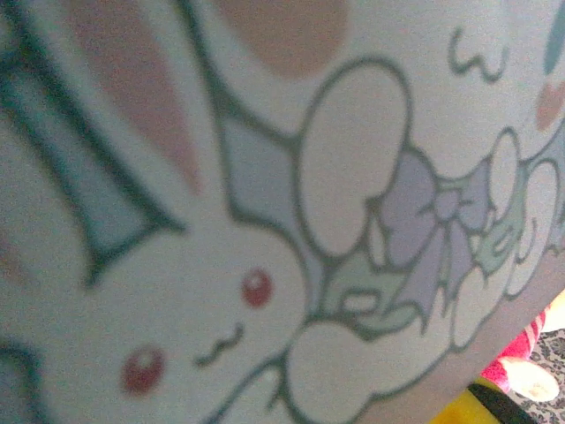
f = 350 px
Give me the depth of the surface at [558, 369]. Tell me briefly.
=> The distance between the lens and the surface at [558, 369] is 51 cm.
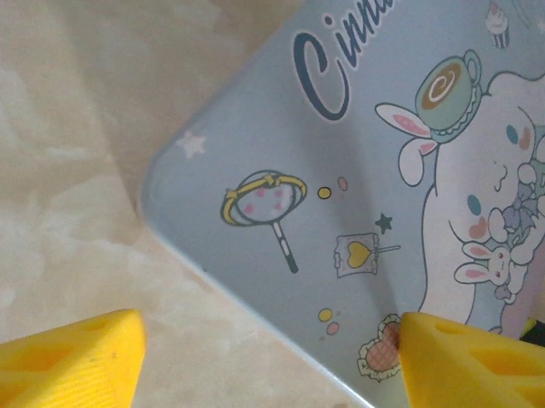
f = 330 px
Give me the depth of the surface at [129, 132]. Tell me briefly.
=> The distance between the lens and the surface at [129, 132] is 14 cm.
